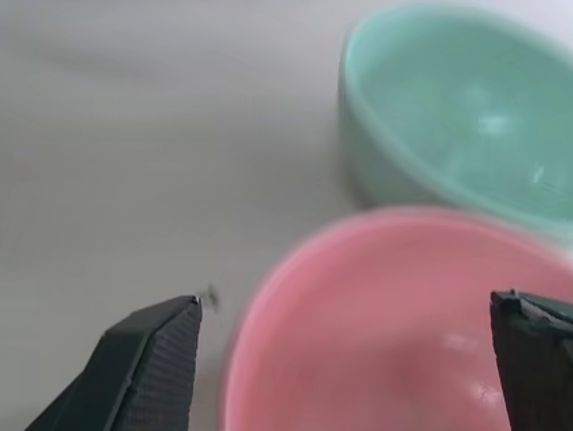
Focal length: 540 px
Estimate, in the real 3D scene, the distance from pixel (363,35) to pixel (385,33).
1.4 cm.

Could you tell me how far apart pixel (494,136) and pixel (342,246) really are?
15.0 cm.

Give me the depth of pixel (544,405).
7.7 cm.

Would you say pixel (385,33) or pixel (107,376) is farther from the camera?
Pixel (385,33).

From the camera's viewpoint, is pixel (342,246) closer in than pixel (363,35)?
Yes.

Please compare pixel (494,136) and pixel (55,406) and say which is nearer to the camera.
Pixel (55,406).

